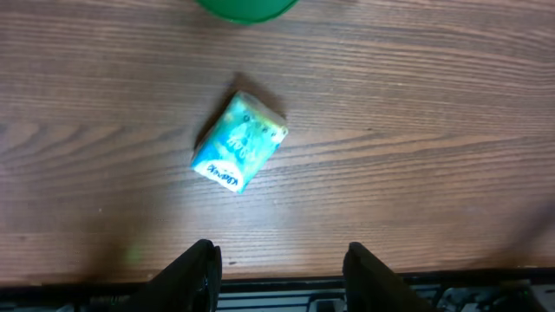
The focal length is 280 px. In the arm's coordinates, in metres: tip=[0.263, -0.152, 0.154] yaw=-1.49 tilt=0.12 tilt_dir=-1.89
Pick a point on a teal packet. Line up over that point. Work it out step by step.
Teal packet: at (247, 133)
Going straight down, the gripper lands at: (258, 113)
Offset right in the picture ≈ -0.009 m
Offset up in the picture ≈ -0.015 m
Picture right, in the arm's axes = (cos(yaw), sin(yaw)) = (cos(-1.49), sin(-1.49)) = (0.081, -0.997)
Picture up, in the arm's axes = (-sin(yaw), cos(yaw)) = (0.997, 0.081)
Move = offset right × picture right + offset up × picture up = -0.009 × (0.081, -0.997) + (-0.015) × (0.997, 0.081) = (-0.016, 0.008) m
New position = tip + move = (0.263, -0.152) + (-0.016, 0.008) = (0.247, -0.144) m
Length of the move = √((-0.016)² + 0.008²) = 0.018 m
Lined up to begin with (within 0.02 m)? 0.018 < 0.02, so yes
